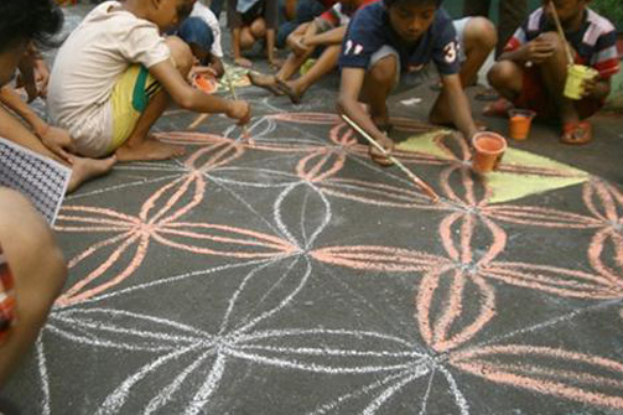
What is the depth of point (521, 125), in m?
3.00
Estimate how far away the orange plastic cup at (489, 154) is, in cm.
250.6
